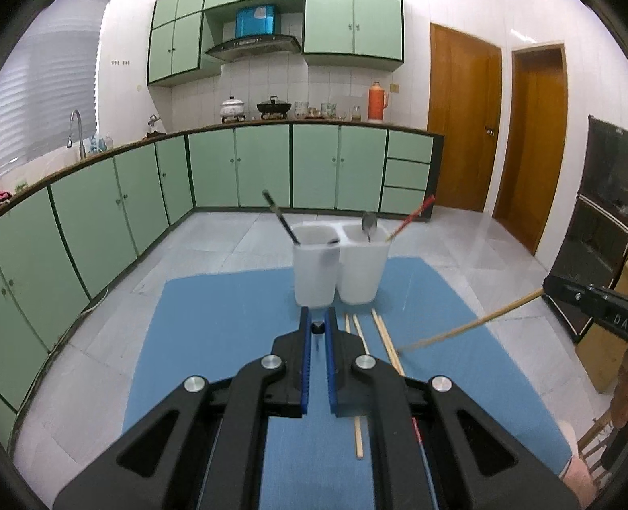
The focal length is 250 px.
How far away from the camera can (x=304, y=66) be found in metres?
1.849

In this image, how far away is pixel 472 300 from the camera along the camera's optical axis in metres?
1.149

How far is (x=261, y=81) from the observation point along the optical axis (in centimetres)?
194.9

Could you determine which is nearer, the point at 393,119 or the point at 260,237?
the point at 260,237

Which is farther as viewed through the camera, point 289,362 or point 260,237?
point 260,237

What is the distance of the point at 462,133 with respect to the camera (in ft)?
6.562

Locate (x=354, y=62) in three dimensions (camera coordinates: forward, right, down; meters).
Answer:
(1.647, 0.342, -1.671)

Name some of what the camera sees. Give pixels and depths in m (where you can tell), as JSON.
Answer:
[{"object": "white two-cup utensil holder", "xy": [339, 269], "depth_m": 0.381}, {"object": "red chopstick", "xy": [411, 217]}, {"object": "spoon", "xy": [369, 224], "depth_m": 0.398}, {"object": "dark cabinet", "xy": [605, 229]}, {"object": "blue mat", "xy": [219, 321], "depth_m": 0.371}, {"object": "wooden chopstick", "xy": [469, 325]}]

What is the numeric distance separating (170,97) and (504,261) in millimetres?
3609

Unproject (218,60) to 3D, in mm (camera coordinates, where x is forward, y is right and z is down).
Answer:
(1732, -946, -1915)

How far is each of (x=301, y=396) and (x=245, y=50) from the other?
2.427m

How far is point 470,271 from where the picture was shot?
1.387m

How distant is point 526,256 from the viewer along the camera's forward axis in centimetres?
156.5

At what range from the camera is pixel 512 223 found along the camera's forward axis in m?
2.079

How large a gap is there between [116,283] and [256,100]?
6.671 feet

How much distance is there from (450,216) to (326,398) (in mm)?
2421

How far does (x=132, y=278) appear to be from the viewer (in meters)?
1.242

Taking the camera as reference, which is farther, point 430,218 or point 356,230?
point 430,218
